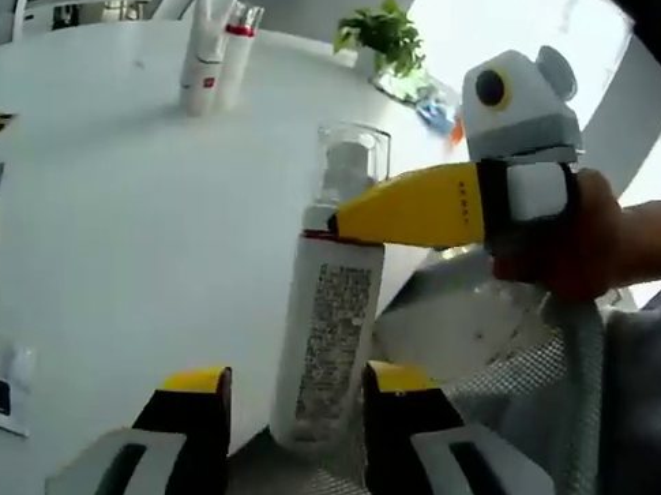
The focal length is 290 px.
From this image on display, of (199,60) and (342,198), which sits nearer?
(342,198)

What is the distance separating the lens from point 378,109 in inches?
28.43

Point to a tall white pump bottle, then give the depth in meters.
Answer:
[330,318], 0.084 meters

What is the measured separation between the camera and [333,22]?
2.130 meters

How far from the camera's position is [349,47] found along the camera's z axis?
0.990 meters

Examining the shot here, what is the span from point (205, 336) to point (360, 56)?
1153 millimetres

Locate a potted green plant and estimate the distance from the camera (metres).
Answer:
(383,38), 0.903 metres

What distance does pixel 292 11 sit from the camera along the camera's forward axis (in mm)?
2180

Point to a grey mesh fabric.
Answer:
(500, 400)

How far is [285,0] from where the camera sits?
2.127 m

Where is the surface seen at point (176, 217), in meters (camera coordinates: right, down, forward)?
(-0.129, -0.025, 0.218)

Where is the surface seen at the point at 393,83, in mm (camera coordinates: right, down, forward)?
(269, -656, 1022)

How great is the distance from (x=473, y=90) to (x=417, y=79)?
1158mm

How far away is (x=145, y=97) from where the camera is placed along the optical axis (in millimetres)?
312

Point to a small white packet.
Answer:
(0, 382)

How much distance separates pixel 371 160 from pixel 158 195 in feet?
0.693

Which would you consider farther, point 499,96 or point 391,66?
point 391,66

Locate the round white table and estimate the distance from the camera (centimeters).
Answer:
(132, 182), 21.7 centimeters

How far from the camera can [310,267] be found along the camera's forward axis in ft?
0.271

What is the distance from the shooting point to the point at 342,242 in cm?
8.3

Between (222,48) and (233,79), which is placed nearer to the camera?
(222,48)
